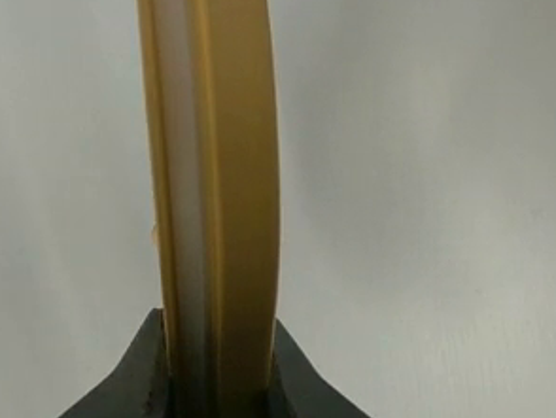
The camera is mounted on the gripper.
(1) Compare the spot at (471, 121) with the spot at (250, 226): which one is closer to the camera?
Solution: spot at (250, 226)
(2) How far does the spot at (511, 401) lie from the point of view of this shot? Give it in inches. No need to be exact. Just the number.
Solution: 14
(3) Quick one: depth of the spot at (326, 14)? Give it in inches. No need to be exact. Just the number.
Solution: 14
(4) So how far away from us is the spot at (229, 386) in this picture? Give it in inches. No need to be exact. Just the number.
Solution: 4
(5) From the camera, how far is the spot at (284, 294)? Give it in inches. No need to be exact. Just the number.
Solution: 15
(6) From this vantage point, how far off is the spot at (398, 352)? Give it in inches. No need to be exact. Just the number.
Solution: 14
